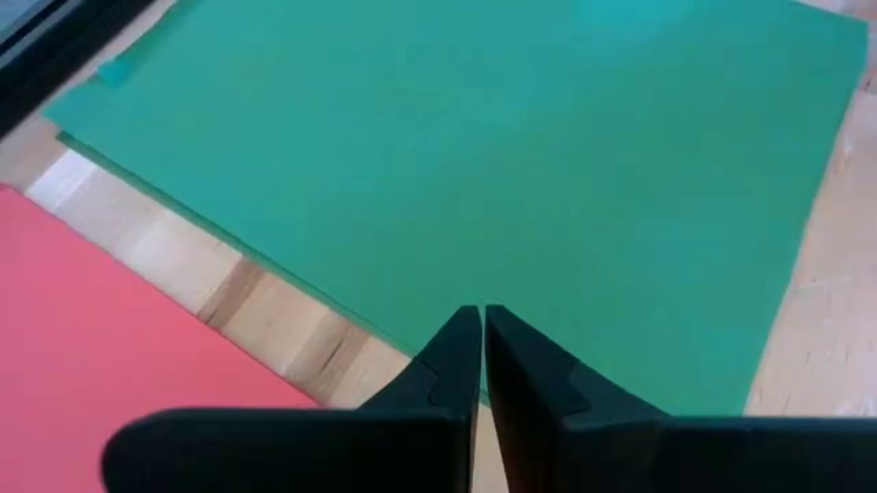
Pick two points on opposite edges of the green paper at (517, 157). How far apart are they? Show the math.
Actual size ≈ 33.3 cm
Edge pixels: (109, 65), (805, 223)
Apparent size = √((805 - 109)² + (223 - 65)²) = 714 px
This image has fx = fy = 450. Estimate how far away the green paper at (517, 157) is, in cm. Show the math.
Distance from the camera = focal length · actual size / apparent size = 450 · 33.3 / 714 = 21.0 cm
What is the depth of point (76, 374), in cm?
16.8
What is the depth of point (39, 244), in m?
0.190
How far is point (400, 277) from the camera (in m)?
0.175
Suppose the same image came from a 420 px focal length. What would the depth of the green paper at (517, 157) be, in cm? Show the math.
Distance from the camera = focal length · actual size / apparent size = 420 · 33.3 / 714 = 19.6 cm
